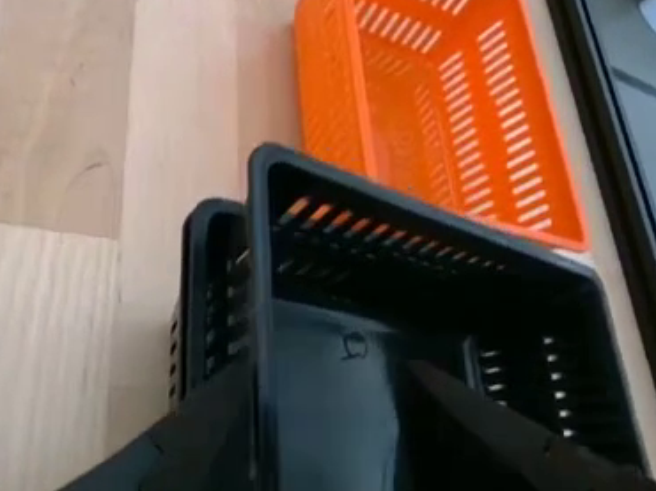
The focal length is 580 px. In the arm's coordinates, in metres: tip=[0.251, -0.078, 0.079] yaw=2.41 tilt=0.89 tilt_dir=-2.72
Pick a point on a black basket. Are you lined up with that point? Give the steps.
Black basket: pixel (390, 282)
Going straight down, the gripper lands at: (177, 451)
Gap right in the picture ≈ 0.052 m
Gap up in the picture ≈ 0.050 m
Picture right, in the arm's axes = (cos(yaw), sin(yaw)) = (cos(2.41), sin(2.41)) = (-0.744, 0.668)
Picture up, in the arm's axes = (-sin(yaw), cos(yaw)) = (-0.668, -0.744)
Move = gap right × picture right + gap up × picture up = 0.052 × (-0.744, 0.668) + 0.050 × (-0.668, -0.744) = (-0.072, -0.002) m
New position = tip + move = (0.251, -0.078) + (-0.072, -0.002) = (0.179, -0.080) m
Length of the move = √((-0.072)² + (-0.002)²) = 0.072 m
Lined up (within 0.02 m)? 0.072 ≥ 0.02, so no
